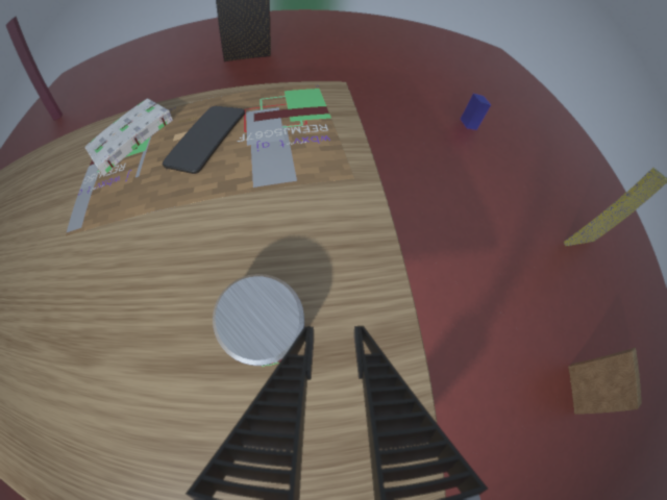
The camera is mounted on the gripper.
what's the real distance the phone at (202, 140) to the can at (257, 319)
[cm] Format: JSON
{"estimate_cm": 29.7}
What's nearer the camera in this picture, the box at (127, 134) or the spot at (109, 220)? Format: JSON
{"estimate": "spot at (109, 220)"}
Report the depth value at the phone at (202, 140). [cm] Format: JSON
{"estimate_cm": 35.0}
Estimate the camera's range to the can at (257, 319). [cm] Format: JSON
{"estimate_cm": 22.0}
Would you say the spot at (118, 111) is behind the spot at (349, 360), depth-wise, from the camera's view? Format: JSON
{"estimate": true}
